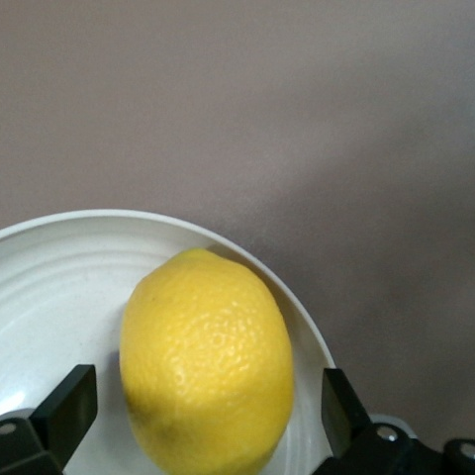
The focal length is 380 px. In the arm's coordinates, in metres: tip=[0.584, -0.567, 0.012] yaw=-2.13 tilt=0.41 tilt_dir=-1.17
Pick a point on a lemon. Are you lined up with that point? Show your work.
Lemon: at (207, 351)
Going straight down, the gripper lands at: (209, 386)
Offset right in the image ≈ -0.010 m
Offset up in the image ≈ 0.015 m
Image right, in the arm's axes = (cos(yaw), sin(yaw)) = (cos(-2.13), sin(-2.13)) = (-0.531, -0.848)
Image up, in the arm's axes = (-sin(yaw), cos(yaw)) = (0.848, -0.531)
Move = offset right × image right + offset up × image up = -0.010 × (-0.531, -0.848) + 0.015 × (0.848, -0.531) = (0.018, 0.001) m
Goal = tip + move = (0.584, -0.567) + (0.018, 0.001) = (0.602, -0.566) m
Length of the move = √(0.018² + 0.001²) = 0.018 m
Lined up (within 0.02 m)? 0.018 < 0.02, so yes
